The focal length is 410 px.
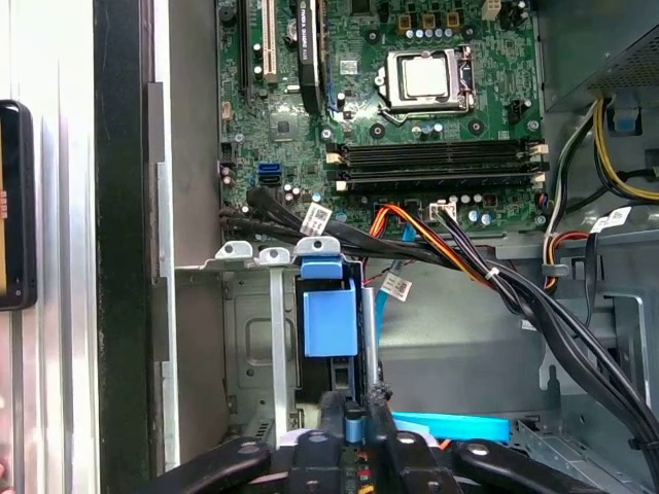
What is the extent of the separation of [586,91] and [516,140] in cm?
5.4

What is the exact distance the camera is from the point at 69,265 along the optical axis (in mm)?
326

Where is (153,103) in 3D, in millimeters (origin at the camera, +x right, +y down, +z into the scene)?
(-68, -57, 156)

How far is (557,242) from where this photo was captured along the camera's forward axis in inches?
11.13

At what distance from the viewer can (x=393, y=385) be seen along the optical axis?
12.42 inches

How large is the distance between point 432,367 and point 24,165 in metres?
0.359

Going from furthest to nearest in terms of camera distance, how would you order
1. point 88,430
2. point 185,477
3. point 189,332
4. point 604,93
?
point 88,430
point 604,93
point 189,332
point 185,477

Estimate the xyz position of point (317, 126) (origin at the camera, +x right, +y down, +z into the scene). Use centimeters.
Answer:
(-0.9, -9.5, 30.9)

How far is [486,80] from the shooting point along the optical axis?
1.015 feet

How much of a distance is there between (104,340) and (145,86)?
0.096 metres

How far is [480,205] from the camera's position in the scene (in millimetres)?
303

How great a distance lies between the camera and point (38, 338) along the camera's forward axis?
0.324m

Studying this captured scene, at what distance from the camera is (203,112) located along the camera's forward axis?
0.271 meters

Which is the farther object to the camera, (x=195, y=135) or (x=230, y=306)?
(x=230, y=306)

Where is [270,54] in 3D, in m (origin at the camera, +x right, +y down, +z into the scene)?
(-0.044, -0.147, 0.302)

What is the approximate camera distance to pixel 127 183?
0.149 metres

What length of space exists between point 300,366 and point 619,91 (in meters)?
0.294

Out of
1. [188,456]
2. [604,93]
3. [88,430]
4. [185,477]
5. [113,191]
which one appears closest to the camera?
[185,477]

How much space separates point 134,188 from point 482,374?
0.280m

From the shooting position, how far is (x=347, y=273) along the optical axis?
0.561ft

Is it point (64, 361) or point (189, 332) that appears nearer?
point (189, 332)

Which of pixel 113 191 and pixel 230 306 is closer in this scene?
pixel 113 191

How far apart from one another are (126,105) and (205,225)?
0.383 feet
